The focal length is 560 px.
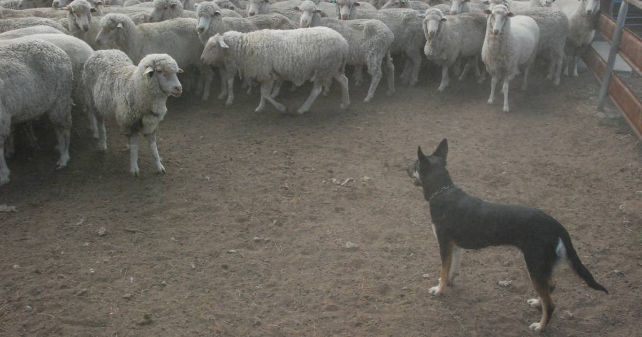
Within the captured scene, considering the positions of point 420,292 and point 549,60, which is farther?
point 549,60

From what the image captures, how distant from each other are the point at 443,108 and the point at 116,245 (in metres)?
5.79

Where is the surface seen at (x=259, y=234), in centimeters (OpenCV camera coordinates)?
(-64, 68, 577)

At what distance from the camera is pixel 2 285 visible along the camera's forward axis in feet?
15.9

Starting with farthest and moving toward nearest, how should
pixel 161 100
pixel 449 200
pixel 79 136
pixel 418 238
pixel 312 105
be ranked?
pixel 312 105, pixel 79 136, pixel 161 100, pixel 418 238, pixel 449 200

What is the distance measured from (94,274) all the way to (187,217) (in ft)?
4.13

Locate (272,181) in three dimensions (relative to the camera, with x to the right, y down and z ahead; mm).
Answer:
(-598, 155, 6902)

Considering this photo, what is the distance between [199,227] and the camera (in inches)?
231

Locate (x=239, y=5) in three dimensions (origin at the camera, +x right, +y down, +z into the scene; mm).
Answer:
(-1805, -3605, 12359)

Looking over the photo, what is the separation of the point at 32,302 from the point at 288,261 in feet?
7.21

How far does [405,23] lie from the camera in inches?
398

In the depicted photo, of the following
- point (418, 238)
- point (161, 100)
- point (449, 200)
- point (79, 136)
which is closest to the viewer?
point (449, 200)

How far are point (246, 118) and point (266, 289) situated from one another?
4.59 metres

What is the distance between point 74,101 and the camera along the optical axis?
7797 mm

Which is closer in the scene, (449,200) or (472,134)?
(449,200)

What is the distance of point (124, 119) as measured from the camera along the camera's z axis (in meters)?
6.77

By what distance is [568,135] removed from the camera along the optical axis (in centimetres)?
814

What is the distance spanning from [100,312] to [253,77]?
5.36 m

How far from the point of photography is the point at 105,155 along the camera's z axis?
7.59m

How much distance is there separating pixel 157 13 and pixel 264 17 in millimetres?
1985

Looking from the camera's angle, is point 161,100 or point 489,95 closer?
point 161,100

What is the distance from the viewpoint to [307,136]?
830cm

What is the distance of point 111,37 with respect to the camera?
8789 mm
